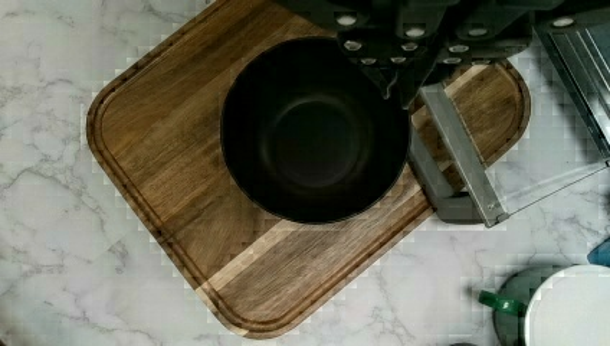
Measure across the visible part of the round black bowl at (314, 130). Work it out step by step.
Actual span ≈ 16.5 cm
Opposite edges: (242, 71), (375, 201)
Apparent span = sqrt((375 - 242)^2 + (201 - 71)^2) = 186 px
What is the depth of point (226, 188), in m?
0.449
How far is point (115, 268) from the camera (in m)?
0.453
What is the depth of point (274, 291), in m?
0.432
